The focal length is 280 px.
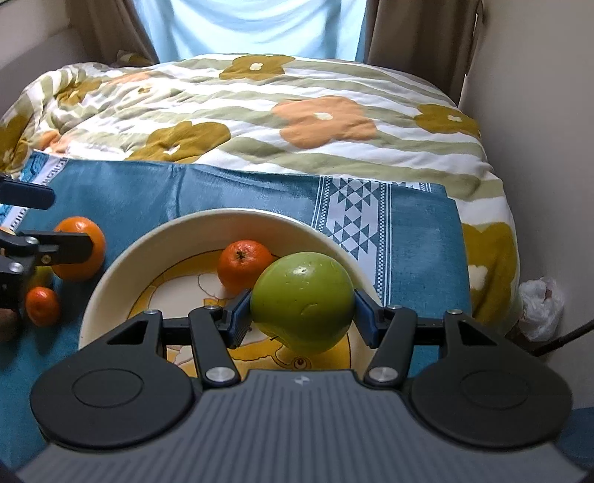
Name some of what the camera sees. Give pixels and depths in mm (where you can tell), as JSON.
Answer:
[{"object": "cream bowl", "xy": [223, 217], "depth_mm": 203}, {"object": "white plastic bag", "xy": [542, 308]}, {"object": "green apple", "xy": [303, 301], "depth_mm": 116}, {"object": "large orange", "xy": [98, 248], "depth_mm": 190}, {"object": "small mandarin", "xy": [243, 266], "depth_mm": 176}, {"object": "floral striped quilt", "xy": [297, 112], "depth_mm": 722}]

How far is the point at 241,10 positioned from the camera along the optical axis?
1.085 meters

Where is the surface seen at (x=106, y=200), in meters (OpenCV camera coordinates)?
(-0.220, -0.034, 0.257)

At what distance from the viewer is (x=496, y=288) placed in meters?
0.396

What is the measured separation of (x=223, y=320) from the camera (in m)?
0.102

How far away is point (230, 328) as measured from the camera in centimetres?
9.7

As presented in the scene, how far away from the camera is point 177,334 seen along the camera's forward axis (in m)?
0.086

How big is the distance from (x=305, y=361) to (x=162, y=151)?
665 millimetres

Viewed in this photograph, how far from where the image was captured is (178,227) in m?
0.197

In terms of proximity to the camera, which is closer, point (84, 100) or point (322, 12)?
point (84, 100)

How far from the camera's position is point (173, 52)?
127.8 centimetres

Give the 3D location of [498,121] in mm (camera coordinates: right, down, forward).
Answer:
(725, -394, 763)

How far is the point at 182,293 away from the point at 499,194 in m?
0.620

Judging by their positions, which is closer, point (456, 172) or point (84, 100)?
point (456, 172)

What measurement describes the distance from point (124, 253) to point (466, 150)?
28.64 inches

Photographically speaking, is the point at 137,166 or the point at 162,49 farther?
the point at 162,49

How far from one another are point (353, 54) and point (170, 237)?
1449 millimetres

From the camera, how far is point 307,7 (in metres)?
1.059
